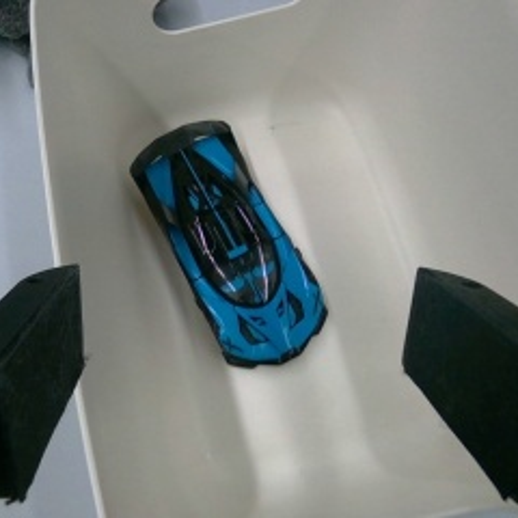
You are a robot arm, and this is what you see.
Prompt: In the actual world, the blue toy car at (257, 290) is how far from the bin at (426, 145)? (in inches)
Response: 5.0

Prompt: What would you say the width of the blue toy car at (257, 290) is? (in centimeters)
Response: 6.1

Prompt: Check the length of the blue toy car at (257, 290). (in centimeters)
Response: 14.9

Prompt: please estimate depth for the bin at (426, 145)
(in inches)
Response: 10.4

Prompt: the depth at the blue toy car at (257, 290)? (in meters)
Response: 0.267

